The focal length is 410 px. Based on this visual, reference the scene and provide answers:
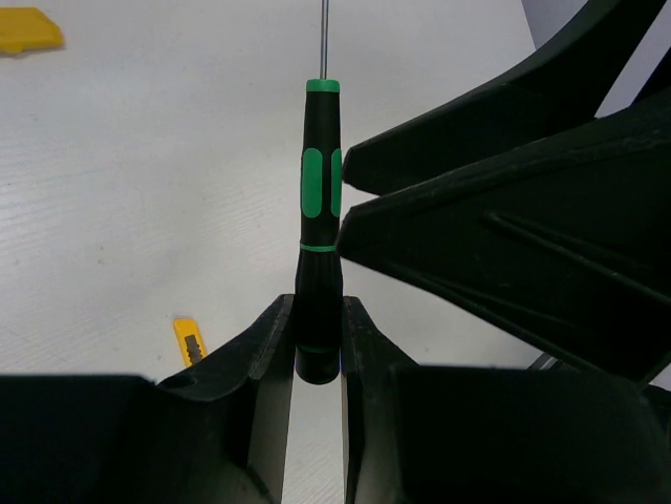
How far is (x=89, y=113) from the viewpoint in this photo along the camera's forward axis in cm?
24.7

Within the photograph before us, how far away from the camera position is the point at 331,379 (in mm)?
145

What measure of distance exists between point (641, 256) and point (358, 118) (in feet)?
1.01

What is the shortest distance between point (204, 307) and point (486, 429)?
10.27 inches

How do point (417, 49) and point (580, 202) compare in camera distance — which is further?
point (417, 49)

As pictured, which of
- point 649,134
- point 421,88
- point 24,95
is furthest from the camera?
point 421,88

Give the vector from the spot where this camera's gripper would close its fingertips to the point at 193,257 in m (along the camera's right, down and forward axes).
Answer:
(-0.086, -0.018, 0.123)

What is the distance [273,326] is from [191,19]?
27.4 centimetres

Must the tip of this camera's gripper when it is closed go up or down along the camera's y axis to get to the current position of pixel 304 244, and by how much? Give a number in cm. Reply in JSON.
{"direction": "up", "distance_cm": 2.2}

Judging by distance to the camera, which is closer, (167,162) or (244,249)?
(167,162)

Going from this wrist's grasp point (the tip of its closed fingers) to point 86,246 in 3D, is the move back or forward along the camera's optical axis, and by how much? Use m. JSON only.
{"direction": "forward", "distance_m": 0.089}

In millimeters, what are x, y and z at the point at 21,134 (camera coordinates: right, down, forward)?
(-173, -69, 226)

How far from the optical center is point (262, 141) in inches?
12.26

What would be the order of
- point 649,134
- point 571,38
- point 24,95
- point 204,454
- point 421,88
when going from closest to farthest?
point 204,454 → point 649,134 → point 571,38 → point 24,95 → point 421,88

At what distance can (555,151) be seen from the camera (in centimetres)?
8.6

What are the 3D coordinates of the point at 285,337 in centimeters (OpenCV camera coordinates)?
(-1.2, 2.1, 11.1)

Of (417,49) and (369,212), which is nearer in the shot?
(369,212)

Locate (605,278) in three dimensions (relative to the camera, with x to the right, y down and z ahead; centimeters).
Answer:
(6.4, 0.5, 9.4)

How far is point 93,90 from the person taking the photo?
0.818 feet

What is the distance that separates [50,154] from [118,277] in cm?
8.0

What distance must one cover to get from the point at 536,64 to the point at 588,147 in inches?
2.60

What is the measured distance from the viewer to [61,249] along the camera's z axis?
0.23 m

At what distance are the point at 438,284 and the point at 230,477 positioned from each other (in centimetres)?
6.5

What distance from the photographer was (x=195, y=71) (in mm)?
288

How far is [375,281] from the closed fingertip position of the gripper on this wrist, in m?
0.21

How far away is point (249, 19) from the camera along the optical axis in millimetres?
317

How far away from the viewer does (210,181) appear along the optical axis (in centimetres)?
28.5
